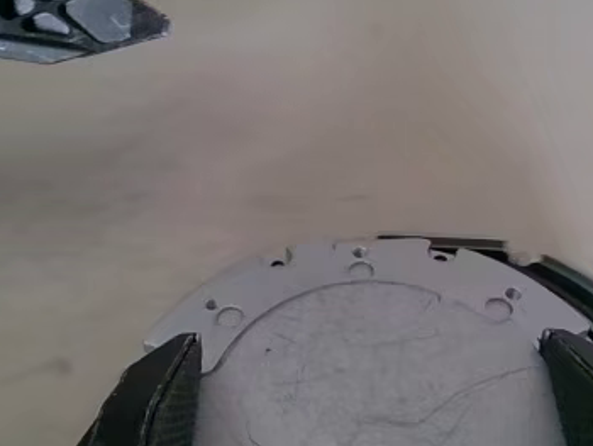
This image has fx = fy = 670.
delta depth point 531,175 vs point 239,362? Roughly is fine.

9 cm

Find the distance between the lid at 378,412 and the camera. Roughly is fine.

10 cm

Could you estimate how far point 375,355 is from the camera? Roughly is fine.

10 cm

